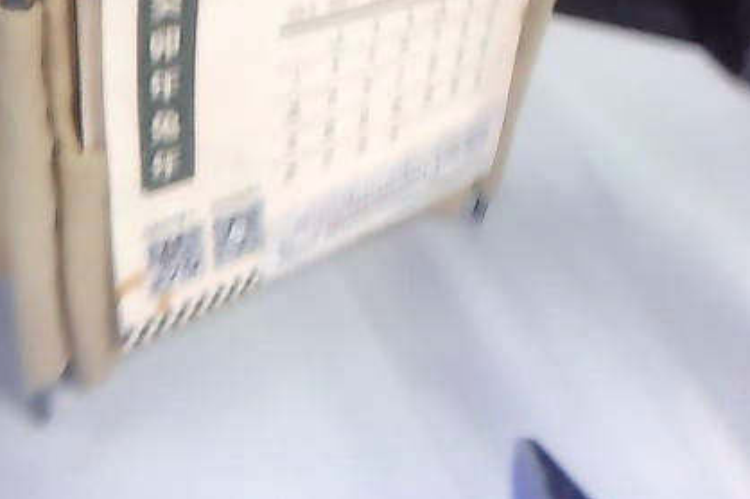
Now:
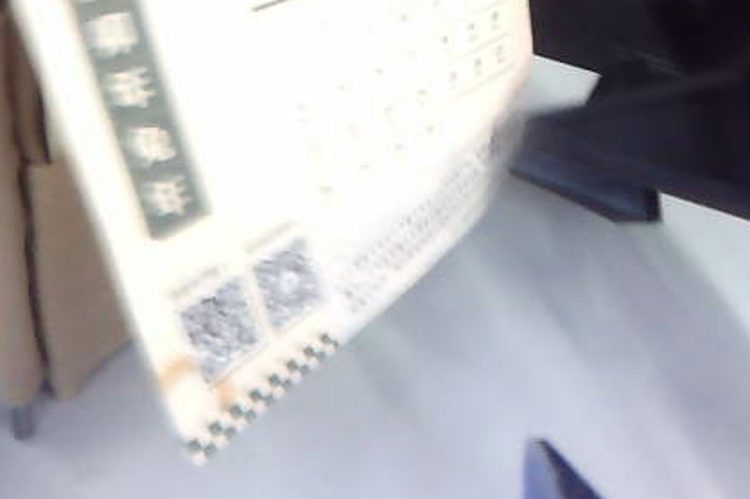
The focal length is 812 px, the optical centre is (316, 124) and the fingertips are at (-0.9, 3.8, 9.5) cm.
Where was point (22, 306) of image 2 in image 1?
[47, 273]
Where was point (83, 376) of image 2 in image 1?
[103, 348]
